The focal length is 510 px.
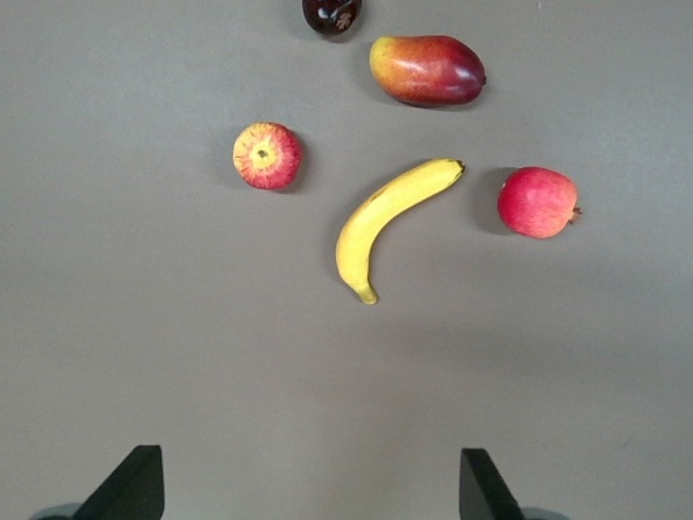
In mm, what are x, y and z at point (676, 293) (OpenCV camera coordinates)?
(394, 41, 599)

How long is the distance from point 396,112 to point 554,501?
0.54m

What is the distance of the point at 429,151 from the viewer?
1.913ft

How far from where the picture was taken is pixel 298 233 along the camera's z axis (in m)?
0.61

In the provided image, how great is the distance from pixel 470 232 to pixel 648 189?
0.20 metres

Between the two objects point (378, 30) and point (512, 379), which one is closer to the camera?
point (378, 30)

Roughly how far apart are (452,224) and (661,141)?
0.810 feet

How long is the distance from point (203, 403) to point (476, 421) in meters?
0.35

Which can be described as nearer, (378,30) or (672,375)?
(378,30)

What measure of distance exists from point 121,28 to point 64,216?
230 mm

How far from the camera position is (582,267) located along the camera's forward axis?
598 millimetres

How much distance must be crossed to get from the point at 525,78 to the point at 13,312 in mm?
682

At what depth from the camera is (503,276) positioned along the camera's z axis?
0.60 m

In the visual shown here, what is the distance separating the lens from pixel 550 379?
2.048 ft

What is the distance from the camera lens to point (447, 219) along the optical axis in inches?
23.44

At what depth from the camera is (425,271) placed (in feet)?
1.99

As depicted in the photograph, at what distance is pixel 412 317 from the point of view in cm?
61.7

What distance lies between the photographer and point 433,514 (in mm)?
665

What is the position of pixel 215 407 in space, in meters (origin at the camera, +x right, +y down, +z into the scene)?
(-0.171, 0.193, 0.650)

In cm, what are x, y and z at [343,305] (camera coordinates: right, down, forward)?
(-0.4, 5.6, 61.9)

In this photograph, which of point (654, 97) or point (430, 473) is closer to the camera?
point (654, 97)
